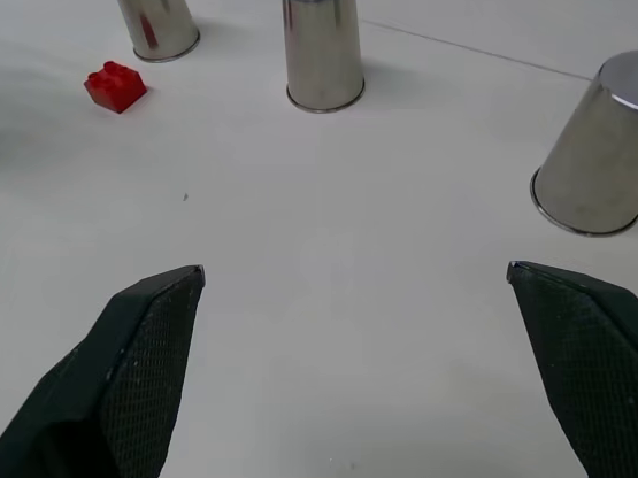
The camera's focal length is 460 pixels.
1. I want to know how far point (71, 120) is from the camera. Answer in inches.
13.4 in
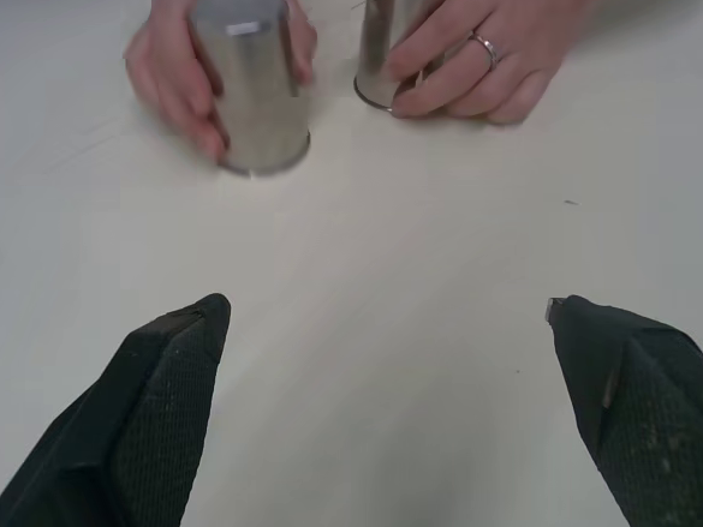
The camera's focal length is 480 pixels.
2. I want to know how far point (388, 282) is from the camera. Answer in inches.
9.0 in
